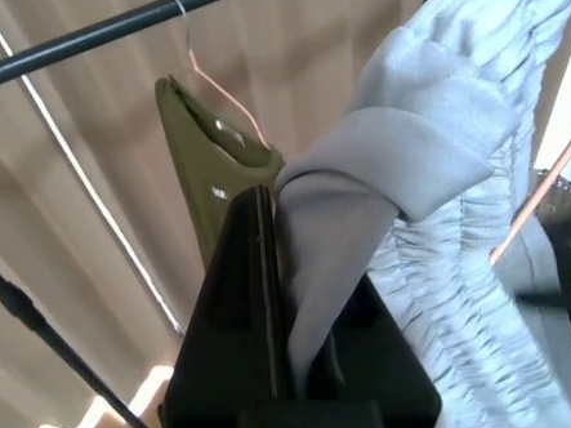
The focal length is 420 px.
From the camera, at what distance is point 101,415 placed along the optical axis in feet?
3.914

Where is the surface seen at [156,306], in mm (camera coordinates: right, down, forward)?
(-327, 232, 1036)

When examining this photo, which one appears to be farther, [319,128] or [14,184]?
[319,128]

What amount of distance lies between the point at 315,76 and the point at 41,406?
108.0cm

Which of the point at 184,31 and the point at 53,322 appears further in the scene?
the point at 53,322

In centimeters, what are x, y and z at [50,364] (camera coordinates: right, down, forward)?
(-57.2, 36.6, 96.9)

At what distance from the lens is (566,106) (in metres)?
1.385

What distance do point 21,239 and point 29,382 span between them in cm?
45.9

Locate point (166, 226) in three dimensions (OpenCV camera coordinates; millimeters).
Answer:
(-266, 26, 919)

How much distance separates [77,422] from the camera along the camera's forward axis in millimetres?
1175

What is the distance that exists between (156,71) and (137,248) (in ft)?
1.282

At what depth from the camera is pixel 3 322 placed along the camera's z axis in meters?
0.828

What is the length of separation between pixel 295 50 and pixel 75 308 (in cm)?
73.0

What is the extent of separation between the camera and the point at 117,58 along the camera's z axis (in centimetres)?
66.1

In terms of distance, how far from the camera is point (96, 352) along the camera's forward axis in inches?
40.42

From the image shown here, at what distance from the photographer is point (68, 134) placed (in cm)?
68.8

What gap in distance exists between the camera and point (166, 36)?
681 mm

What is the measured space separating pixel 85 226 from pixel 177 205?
0.196 metres

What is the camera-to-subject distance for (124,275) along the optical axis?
92.7 cm

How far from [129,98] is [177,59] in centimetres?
10.6
